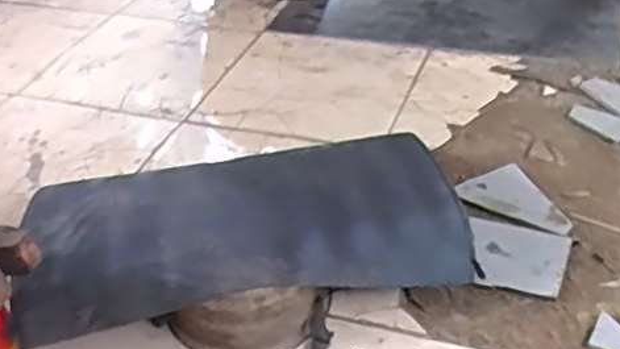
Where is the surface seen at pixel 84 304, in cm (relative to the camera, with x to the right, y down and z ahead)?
(-27.9, 16.1, 90.9)

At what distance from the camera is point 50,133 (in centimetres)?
139.6

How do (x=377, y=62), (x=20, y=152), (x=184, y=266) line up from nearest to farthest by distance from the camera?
1. (x=184, y=266)
2. (x=20, y=152)
3. (x=377, y=62)

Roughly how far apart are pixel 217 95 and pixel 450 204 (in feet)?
2.010

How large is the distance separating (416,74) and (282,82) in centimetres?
26.8

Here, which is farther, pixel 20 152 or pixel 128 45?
pixel 128 45

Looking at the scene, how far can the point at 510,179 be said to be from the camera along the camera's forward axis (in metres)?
1.197

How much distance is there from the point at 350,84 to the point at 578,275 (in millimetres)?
605

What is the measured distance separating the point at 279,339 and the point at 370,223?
7.57 inches

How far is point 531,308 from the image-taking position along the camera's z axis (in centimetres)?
98.8

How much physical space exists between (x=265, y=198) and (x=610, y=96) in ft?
2.354

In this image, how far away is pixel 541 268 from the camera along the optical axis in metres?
1.037

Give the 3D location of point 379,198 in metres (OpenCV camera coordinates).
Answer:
(0.095, 0.032, 1.003)

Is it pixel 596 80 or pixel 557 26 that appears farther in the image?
pixel 557 26

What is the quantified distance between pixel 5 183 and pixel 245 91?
18.84 inches

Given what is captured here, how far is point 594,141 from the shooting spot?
49.68 inches

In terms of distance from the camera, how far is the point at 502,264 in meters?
1.045

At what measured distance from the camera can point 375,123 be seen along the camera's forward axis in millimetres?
1339

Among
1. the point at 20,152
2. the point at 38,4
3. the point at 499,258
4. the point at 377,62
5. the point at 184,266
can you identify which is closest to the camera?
the point at 184,266

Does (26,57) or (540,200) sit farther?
(26,57)

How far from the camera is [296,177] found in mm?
1047

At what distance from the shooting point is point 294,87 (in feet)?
4.792

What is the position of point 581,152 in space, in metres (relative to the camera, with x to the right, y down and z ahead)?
(0.461, -0.038, 1.248)
